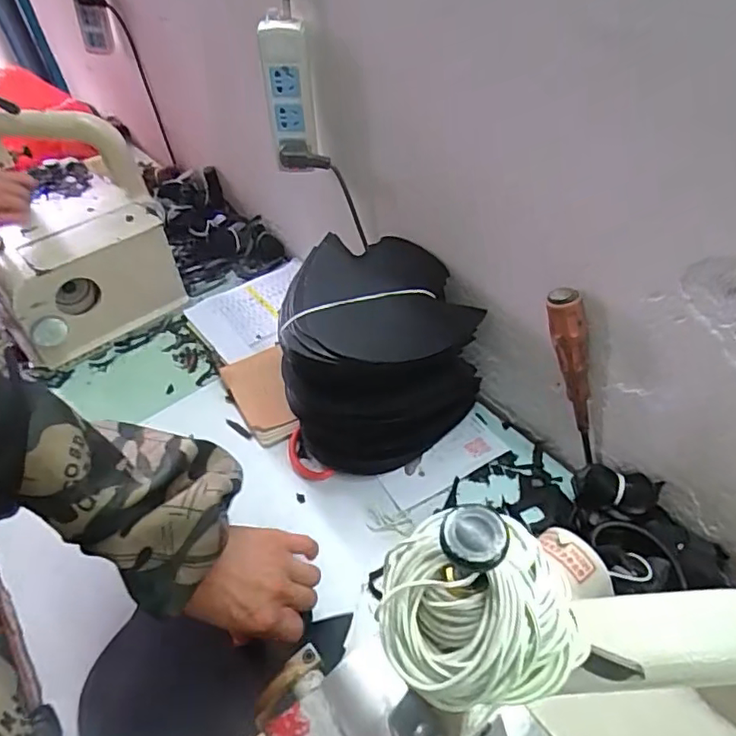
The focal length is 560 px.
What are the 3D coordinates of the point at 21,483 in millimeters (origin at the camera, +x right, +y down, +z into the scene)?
(-208, 68, 345)

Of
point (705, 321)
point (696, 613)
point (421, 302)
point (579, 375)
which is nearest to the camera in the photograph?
point (696, 613)

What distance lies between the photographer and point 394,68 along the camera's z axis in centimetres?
62.4

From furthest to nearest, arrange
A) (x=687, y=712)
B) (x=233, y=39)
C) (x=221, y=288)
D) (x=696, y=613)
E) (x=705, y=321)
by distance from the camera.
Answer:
(x=221, y=288) → (x=233, y=39) → (x=705, y=321) → (x=687, y=712) → (x=696, y=613)

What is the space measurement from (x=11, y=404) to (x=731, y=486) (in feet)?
1.784

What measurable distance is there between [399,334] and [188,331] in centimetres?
41.4

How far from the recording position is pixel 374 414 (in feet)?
1.862

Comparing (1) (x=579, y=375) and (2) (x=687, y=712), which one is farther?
(1) (x=579, y=375)

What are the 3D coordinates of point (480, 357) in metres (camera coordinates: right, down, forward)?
(0.135, -0.014, 0.673)

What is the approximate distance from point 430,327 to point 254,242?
510 mm

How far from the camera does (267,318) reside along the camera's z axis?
0.839 meters

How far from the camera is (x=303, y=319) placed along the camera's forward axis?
0.550 metres

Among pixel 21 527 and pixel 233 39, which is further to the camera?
pixel 233 39

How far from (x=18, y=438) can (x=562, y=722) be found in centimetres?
36.3

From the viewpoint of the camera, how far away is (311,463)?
648 millimetres

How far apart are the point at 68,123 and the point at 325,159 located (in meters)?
0.389

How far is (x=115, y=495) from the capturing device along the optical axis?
373 millimetres

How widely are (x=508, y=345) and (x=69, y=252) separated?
563 mm

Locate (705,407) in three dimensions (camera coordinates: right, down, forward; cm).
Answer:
(27.9, 3.1, 45.8)

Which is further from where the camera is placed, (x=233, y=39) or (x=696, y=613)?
(x=233, y=39)

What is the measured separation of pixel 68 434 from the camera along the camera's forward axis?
35.9cm

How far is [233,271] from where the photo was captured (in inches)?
36.31

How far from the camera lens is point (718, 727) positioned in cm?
33.5
